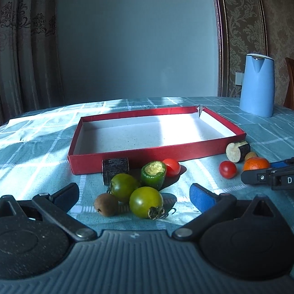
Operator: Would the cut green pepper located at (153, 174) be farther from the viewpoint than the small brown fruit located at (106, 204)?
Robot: Yes.
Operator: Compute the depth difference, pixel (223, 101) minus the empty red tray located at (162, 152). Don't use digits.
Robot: Forty-four centimetres.
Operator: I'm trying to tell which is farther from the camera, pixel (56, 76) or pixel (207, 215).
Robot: Pixel (56, 76).
